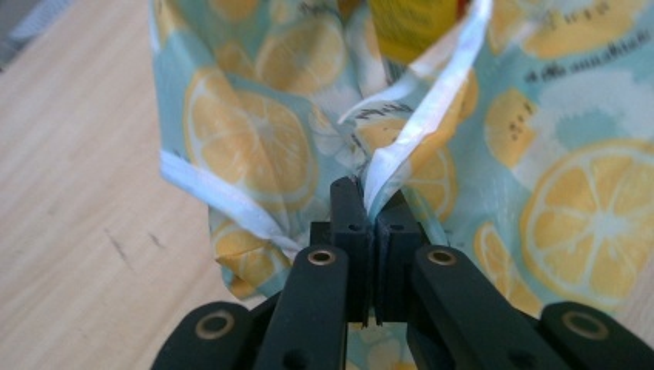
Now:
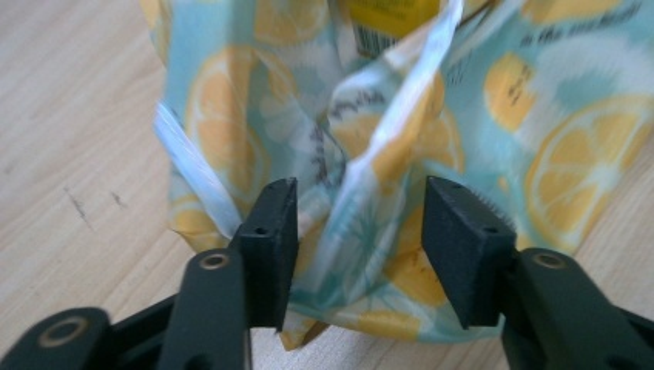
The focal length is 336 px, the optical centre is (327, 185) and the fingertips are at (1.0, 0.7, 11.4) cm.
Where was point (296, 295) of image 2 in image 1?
[354, 351]
